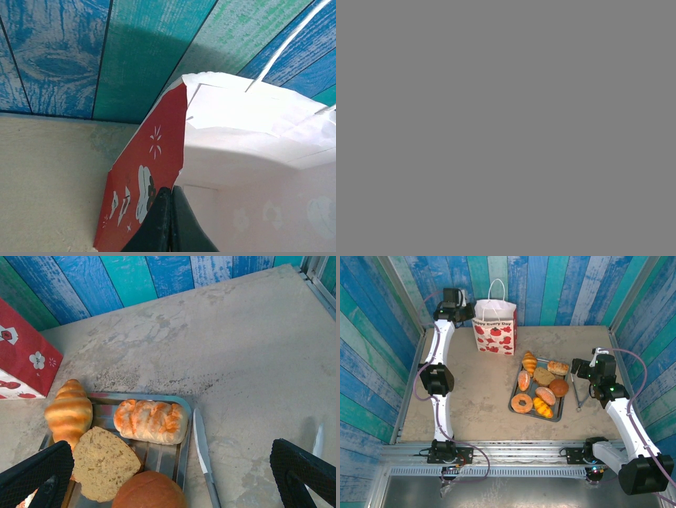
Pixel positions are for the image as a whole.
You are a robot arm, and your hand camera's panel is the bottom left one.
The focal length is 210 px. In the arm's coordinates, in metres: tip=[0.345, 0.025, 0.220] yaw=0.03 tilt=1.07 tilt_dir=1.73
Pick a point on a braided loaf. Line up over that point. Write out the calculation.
Braided loaf: pixel (151, 421)
Spot straight below the gripper: (208, 490)
Gap right in the picture ≈ -0.067 m
Gap up in the picture ≈ 0.082 m
Picture right, in the arm's axes = (cos(yaw), sin(yaw)) = (cos(0.03), sin(0.03)) = (1.000, 0.030)
Picture up, in the arm's axes = (-sin(yaw), cos(yaw)) = (-0.030, 1.000)
Move = gap right * picture right + gap up * picture up = -0.067 * (1.000, 0.030) + 0.082 * (-0.030, 1.000) = (-0.069, 0.080) m
Goal = tip + move = (0.345, 0.025) + (-0.069, 0.080) = (0.276, 0.105) m
Length of the move = sqrt((-0.069)^2 + 0.080^2) = 0.106 m
Already lined up (within 0.02 m)? 0.106 >= 0.02, so no
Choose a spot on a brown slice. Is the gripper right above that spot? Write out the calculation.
Brown slice: pixel (104, 462)
Spot straight below the gripper: (208, 490)
Gap right in the picture ≈ -0.147 m
Gap up in the picture ≈ 0.037 m
Picture right, in the arm's axes = (cos(yaw), sin(yaw)) = (cos(0.03), sin(0.03)) = (1.000, 0.030)
Picture up, in the arm's axes = (-sin(yaw), cos(yaw)) = (-0.030, 1.000)
Move = gap right * picture right + gap up * picture up = -0.147 * (1.000, 0.030) + 0.037 * (-0.030, 1.000) = (-0.148, 0.033) m
Goal = tip + move = (0.345, 0.025) + (-0.148, 0.033) = (0.197, 0.058) m
Length of the move = sqrt((-0.148)^2 + 0.033^2) = 0.152 m
Lined up (within 0.02 m)? 0.152 >= 0.02, so no
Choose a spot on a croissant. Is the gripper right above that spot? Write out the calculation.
Croissant: pixel (68, 412)
Spot straight below the gripper: (208, 490)
Gap right in the picture ≈ -0.212 m
Gap up in the picture ≈ 0.112 m
Picture right, in the arm's axes = (cos(yaw), sin(yaw)) = (cos(0.03), sin(0.03)) = (1.000, 0.030)
Picture up, in the arm's axes = (-sin(yaw), cos(yaw)) = (-0.030, 1.000)
Move = gap right * picture right + gap up * picture up = -0.212 * (1.000, 0.030) + 0.112 * (-0.030, 1.000) = (-0.215, 0.106) m
Goal = tip + move = (0.345, 0.025) + (-0.215, 0.106) = (0.130, 0.131) m
Length of the move = sqrt((-0.215)^2 + 0.106^2) = 0.240 m
Lined up (within 0.02 m)? 0.240 >= 0.02, so no
